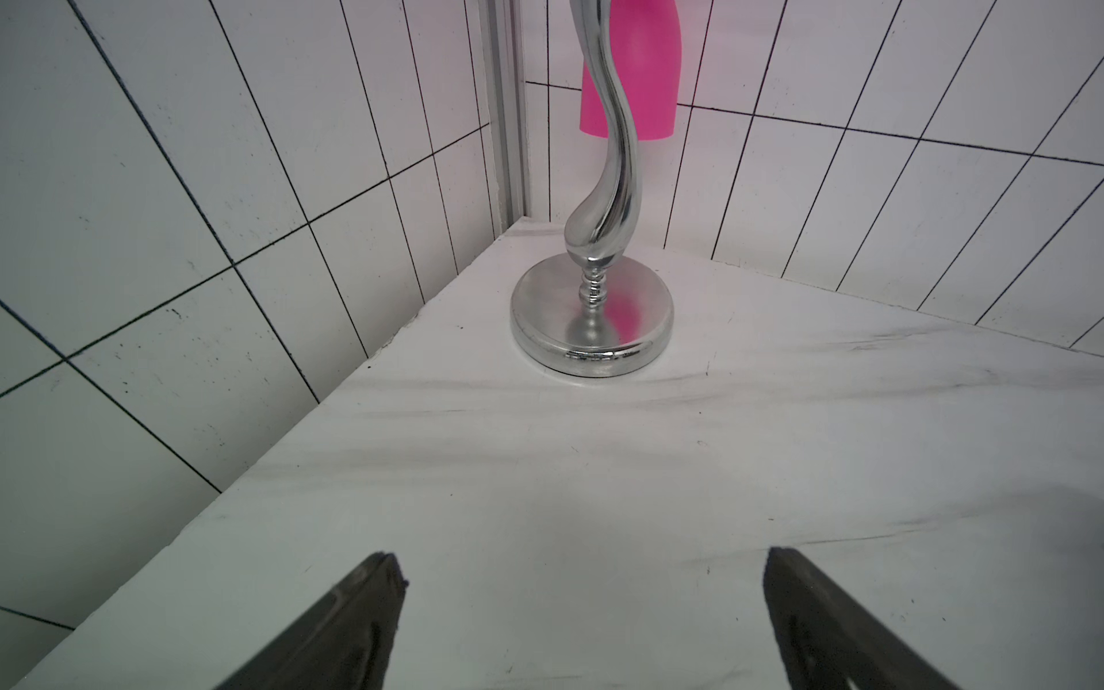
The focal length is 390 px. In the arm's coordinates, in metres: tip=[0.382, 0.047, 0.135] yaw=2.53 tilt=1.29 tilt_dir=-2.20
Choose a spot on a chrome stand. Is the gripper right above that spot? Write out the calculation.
Chrome stand: at (595, 329)
Going straight down, the gripper lands at: (552, 670)
Offset right in the picture ≈ 0.030 m
Offset up in the picture ≈ 0.203 m
Picture right, in the arm's axes = (cos(yaw), sin(yaw)) = (cos(2.53), sin(2.53)) = (-0.819, 0.574)
Picture up, in the arm's axes = (-sin(yaw), cos(yaw)) = (-0.574, -0.819)
Move = offset right × picture right + offset up × picture up = 0.030 × (-0.819, 0.574) + 0.203 × (-0.574, -0.819) = (-0.141, -0.149) m
Goal = tip + move = (0.382, 0.047) + (-0.141, -0.149) = (0.241, -0.102) m
Distance to move = √((-0.141)² + (-0.149)²) = 0.205 m
Lined up (within 0.02 m)? 0.205 ≥ 0.02, so no
